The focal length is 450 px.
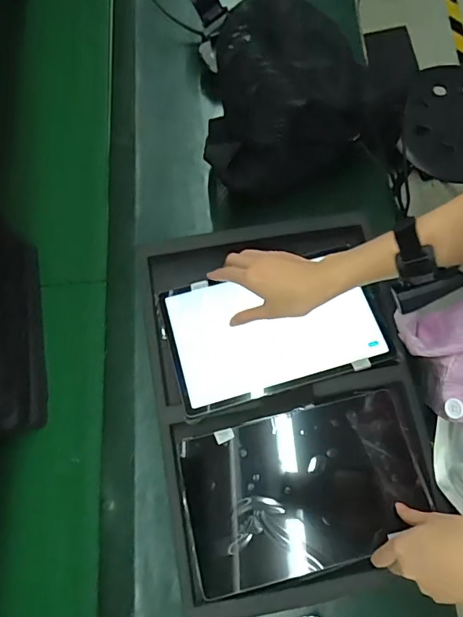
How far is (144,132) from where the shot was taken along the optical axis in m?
0.674

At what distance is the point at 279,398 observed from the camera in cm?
50.3

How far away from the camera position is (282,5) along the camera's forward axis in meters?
0.570

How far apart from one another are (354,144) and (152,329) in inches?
13.43

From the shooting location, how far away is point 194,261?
1.909 feet

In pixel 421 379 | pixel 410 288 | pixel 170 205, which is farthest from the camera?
pixel 170 205

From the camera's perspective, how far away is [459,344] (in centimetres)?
40.5

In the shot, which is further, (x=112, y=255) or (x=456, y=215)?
(x=112, y=255)

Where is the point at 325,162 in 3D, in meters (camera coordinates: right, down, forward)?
(0.117, -0.176, 0.565)

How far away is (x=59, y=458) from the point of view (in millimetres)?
546

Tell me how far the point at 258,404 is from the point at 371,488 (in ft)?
1.987

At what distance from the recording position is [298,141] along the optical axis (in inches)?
21.14

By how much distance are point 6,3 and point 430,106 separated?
0.858m

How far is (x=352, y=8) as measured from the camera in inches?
33.16

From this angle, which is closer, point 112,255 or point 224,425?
point 224,425

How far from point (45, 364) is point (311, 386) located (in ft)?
1.095

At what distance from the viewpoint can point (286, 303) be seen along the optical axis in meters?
0.488

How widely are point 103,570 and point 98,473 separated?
10.5cm

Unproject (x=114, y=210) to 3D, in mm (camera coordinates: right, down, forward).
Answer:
(-153, -126, 636)

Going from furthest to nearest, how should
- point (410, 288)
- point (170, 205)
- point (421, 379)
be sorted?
point (170, 205) > point (421, 379) > point (410, 288)

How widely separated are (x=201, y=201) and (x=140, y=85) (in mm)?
236

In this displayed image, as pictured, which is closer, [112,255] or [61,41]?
[112,255]

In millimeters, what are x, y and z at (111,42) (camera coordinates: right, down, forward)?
(-194, -432, 812)
